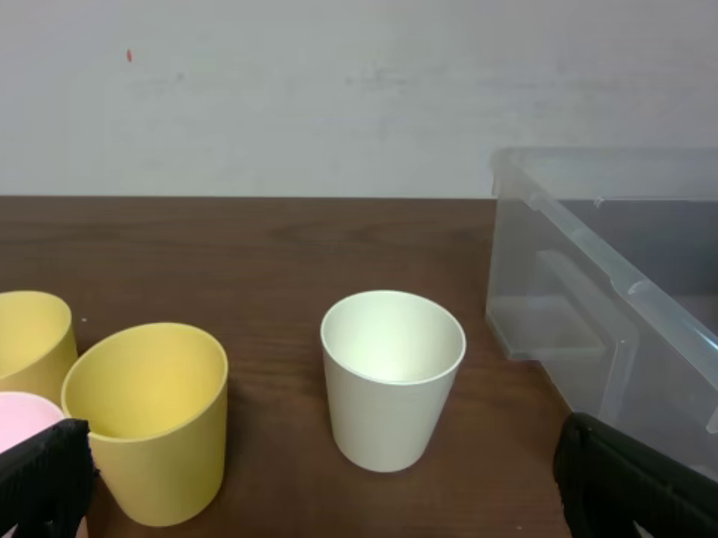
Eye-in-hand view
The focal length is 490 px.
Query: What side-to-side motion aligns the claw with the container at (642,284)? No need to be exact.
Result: right by 14 cm
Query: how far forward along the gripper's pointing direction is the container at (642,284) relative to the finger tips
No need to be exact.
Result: approximately 11 cm
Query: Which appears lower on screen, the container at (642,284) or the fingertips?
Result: the fingertips
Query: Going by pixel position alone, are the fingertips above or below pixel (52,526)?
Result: above
